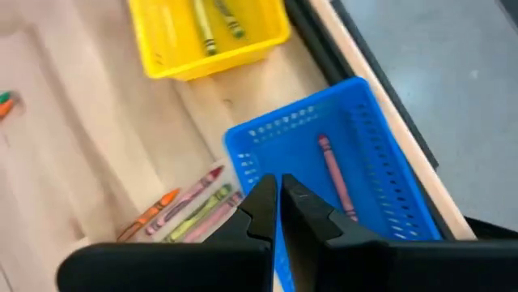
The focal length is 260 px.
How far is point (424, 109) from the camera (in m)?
1.04
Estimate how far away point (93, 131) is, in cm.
25.7
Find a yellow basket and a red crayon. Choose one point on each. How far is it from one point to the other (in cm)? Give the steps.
Yellow basket: at (173, 55), depth ≈ 25.0 cm
Red crayon: at (207, 179), depth ≈ 24.2 cm
Gap across the image ≈ 12.2 cm
Depth gap = 25.0 - 24.2 = 0.8 cm
Distance = sqrt(gap across the image^2 + depth gap^2) = sqrt(12.2^2 + 0.8^2) = 12.2 cm
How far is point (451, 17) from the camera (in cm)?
107.4
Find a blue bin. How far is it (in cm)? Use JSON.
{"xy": [272, 143], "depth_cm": 24.3}
